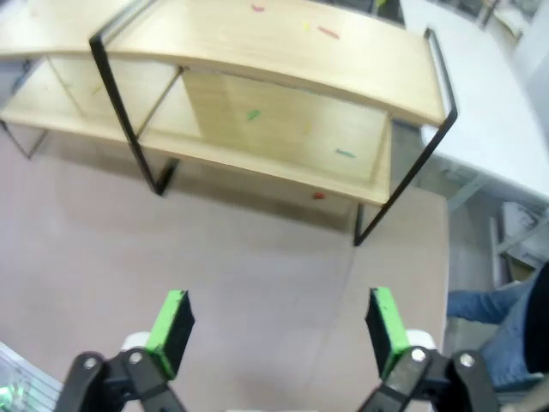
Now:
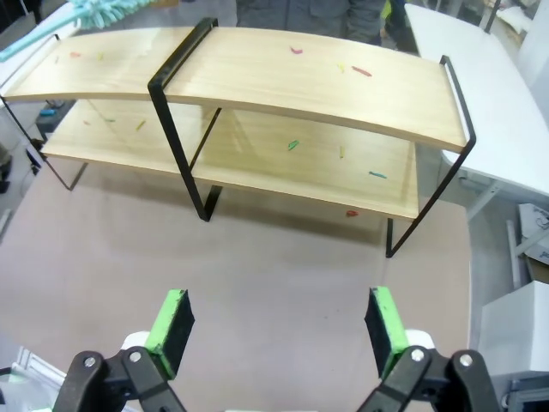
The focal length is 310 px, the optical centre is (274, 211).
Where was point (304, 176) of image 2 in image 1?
[262, 149]
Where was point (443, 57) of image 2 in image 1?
[428, 30]
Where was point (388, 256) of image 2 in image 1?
[355, 244]
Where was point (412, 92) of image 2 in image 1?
[387, 57]
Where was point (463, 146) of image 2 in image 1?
[442, 119]
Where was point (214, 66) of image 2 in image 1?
[163, 22]
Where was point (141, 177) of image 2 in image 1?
[100, 147]
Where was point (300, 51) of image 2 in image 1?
[262, 8]
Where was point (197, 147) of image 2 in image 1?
[148, 113]
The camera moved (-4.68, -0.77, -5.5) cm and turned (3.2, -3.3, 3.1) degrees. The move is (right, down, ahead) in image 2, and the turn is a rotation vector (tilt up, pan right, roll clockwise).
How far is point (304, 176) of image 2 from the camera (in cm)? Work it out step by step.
Match in image 1: (262, 149)
Lens distortion: small
With the camera's turn undone = (262, 149) rotated by (-3.2, 3.3, -3.1) degrees = (277, 167)
Parallax in x = 277 − 304 = -27 px
Pixels from centre = 277 − 274 = 3 px
Depth = (focal length × move right − pixels from centre × move ahead) / parallax = (310 × (-4.68) − 3 × (-5.5)) / (-27) = (-1450.8 − (-16.5)) / (-27) = -1434.3 / (-27) = 53.1 cm
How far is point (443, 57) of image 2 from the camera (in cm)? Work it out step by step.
Match in image 1: (428, 30)
Lens distortion: too large to triangulate
Depth by eye ≈ 42.1 cm
